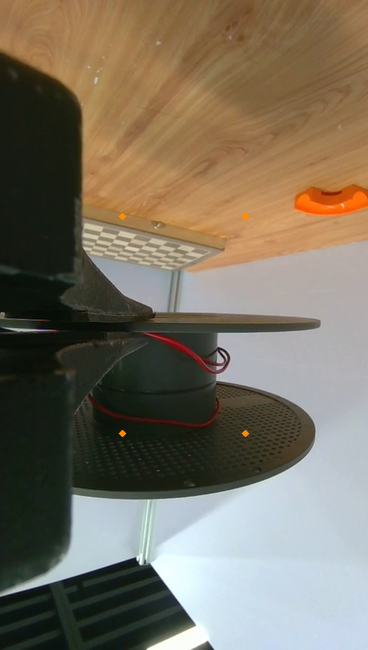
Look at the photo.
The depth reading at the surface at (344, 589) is 546 mm.
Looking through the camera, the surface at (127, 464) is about 148 mm away.
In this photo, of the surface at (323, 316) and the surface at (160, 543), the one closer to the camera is the surface at (323, 316).
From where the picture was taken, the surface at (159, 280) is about 1058 mm away.
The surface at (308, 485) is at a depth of 622 mm.
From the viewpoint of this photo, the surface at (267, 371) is 735 mm away.
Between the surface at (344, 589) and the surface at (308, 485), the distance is 160 mm.
